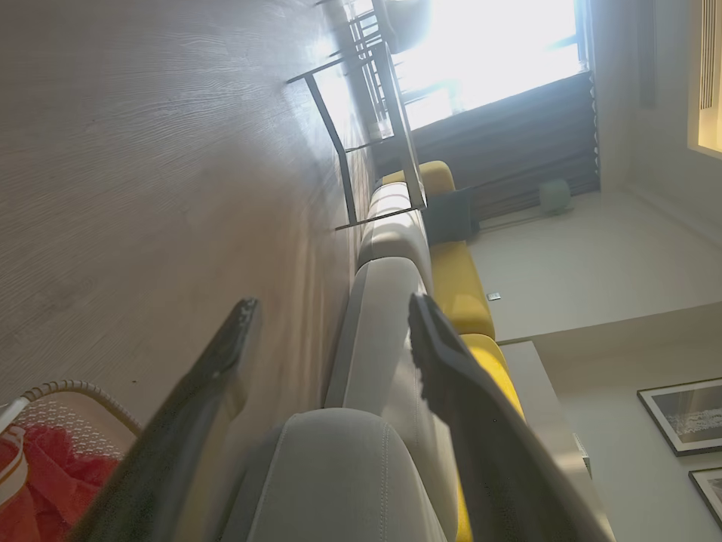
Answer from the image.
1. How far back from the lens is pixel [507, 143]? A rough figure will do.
around 13 ft
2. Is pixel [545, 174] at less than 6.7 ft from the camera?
nope
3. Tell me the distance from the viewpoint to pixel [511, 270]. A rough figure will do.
around 11 ft
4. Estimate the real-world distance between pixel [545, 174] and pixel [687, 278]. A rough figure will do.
around 6 ft
